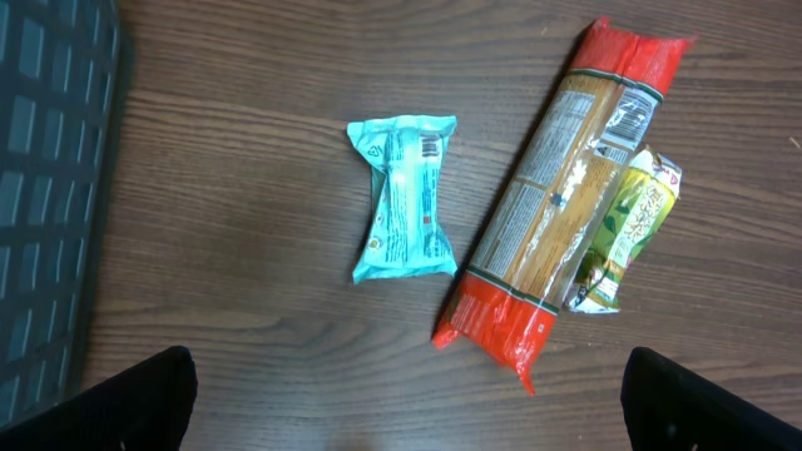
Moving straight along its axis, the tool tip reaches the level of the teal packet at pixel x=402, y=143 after 22.8 cm.
